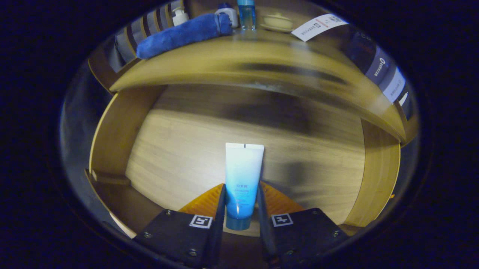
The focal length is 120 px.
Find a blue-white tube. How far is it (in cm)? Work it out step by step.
Location: (242, 179)
Edges: (225, 186), (258, 188)
Apparent span = √((258 - 225)² + (188 - 186)²) = 33 px
True span ≈ 3.7 cm
Depth = focal length · true span / apparent span = 120 · 3.7 / 33 = 13.5 cm
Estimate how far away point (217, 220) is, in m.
0.068
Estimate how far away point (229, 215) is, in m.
0.121
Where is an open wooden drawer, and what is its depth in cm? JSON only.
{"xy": [179, 149], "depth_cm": 18.6}
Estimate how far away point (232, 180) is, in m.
0.128
